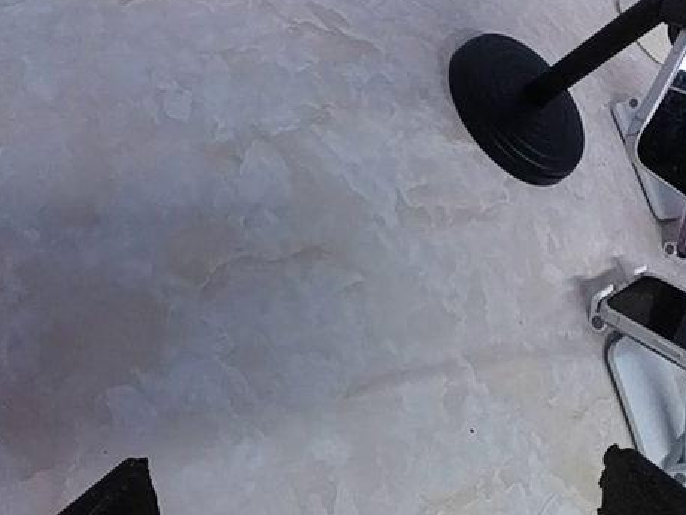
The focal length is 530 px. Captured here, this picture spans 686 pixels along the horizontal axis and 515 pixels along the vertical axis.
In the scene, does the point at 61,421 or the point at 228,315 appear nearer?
the point at 61,421

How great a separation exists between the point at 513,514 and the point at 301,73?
0.815 ft

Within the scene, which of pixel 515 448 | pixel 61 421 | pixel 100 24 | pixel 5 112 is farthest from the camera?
pixel 515 448

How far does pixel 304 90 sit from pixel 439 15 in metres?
0.140

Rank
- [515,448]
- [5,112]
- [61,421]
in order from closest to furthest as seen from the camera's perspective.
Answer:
1. [61,421]
2. [5,112]
3. [515,448]

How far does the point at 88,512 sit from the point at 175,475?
10.8cm

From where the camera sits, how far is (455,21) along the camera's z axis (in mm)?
340

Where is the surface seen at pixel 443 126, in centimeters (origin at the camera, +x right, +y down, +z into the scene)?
(5.8, -7.6, 29.6)

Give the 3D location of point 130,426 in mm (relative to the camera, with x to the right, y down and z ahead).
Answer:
(-77, 61, 174)

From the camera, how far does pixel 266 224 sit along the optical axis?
22.5 centimetres

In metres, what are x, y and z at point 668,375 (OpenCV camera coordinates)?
(0.234, 0.089, 0.325)

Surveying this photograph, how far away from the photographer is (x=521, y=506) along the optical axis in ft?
0.775

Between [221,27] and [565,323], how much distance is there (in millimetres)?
253

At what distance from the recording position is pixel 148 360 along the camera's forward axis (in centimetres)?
18.5

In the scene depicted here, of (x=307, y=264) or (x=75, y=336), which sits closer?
(x=75, y=336)

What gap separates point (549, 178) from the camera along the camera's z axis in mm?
318

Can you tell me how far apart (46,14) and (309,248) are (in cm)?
17.0

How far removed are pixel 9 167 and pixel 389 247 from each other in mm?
174

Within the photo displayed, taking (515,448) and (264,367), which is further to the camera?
(515,448)

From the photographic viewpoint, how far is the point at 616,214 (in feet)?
1.165

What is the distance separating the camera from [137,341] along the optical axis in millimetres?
186

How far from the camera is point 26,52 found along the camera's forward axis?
195mm

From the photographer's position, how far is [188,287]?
0.662 ft
